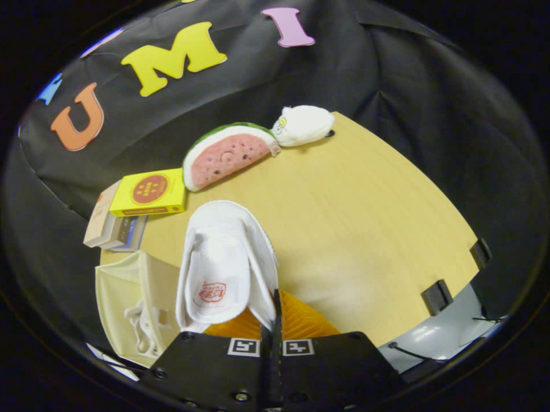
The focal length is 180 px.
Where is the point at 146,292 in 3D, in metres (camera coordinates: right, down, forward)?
(-0.187, 0.142, 0.188)

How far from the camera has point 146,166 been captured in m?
0.655

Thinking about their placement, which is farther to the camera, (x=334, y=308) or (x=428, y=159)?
(x=428, y=159)

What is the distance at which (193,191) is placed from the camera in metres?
0.531

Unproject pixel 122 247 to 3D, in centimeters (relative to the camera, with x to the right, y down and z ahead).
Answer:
(-48.7, 14.8, 42.0)

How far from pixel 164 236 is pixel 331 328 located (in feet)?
1.706

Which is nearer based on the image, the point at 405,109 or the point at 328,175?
the point at 328,175

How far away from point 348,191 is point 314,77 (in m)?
0.633

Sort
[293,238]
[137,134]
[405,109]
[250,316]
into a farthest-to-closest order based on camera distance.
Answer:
[405,109] → [137,134] → [293,238] → [250,316]

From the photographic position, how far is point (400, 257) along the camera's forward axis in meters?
0.282

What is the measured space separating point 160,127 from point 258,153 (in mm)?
446

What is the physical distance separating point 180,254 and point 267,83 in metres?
0.746

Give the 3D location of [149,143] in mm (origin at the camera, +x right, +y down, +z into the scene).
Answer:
(-518, -297, 589)

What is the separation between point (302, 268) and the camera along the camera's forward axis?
328mm

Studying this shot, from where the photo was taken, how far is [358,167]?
462mm

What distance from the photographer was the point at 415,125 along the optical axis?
1.971 feet

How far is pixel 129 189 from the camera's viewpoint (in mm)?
464

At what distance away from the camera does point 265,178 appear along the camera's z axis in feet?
1.686

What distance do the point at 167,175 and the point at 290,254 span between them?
477 millimetres

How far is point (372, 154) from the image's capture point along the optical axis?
1.583ft

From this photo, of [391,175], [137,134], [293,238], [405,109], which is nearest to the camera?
[293,238]

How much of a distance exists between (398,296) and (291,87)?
862 mm

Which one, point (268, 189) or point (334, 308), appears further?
point (268, 189)
